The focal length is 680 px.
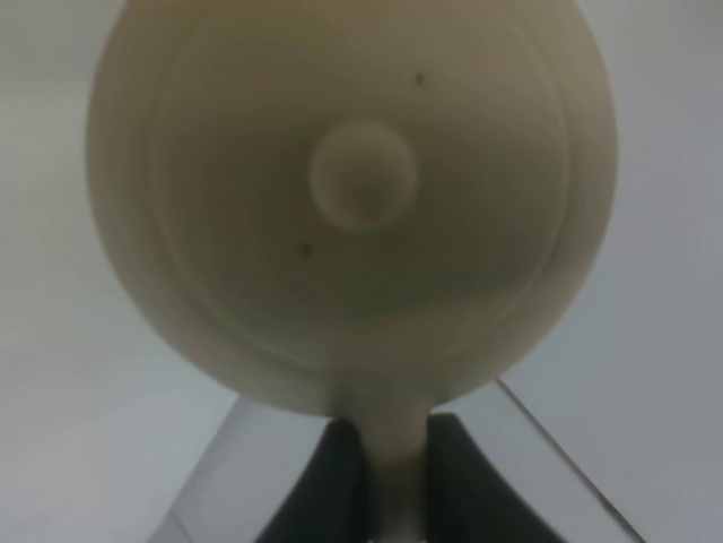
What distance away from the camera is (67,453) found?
35.5cm

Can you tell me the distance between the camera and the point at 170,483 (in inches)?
20.35

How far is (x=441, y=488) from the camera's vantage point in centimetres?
9.5

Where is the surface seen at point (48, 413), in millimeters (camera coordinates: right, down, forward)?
(-141, 63, 312)

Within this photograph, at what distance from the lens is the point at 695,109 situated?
26.7 centimetres

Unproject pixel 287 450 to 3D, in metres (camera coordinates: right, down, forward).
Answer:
(-0.049, 0.119, 0.466)

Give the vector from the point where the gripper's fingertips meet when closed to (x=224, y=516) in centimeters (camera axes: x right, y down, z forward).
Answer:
(-10.8, 15.4, 40.8)

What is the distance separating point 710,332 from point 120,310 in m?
0.248

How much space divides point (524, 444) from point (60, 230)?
0.238 metres

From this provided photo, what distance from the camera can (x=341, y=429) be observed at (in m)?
0.109

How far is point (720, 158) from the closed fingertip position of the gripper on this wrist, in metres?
0.215

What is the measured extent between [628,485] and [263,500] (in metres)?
0.270

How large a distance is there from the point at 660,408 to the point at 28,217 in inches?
10.26

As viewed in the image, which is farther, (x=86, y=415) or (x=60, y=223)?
(x=86, y=415)

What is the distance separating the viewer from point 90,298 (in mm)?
271

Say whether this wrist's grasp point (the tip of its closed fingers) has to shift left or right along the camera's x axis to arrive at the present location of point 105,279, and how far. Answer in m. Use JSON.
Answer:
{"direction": "left", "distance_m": 0.104}

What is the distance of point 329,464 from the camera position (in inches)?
3.83

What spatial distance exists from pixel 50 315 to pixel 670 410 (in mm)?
258

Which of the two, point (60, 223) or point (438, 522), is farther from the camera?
point (60, 223)

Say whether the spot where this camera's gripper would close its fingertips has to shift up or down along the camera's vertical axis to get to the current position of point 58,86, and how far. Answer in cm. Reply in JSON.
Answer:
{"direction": "up", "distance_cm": 8.2}

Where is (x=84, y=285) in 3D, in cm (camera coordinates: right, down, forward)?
(-10.5, 0.4, 26.2)

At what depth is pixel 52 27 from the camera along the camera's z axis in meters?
0.173

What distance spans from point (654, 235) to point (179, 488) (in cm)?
41.2

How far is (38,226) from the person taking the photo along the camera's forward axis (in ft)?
0.731

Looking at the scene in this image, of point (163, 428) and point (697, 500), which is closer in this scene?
point (697, 500)

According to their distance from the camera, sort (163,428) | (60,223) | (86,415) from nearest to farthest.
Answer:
(60,223) → (86,415) → (163,428)

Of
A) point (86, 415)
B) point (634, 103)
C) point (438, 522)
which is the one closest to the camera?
point (438, 522)
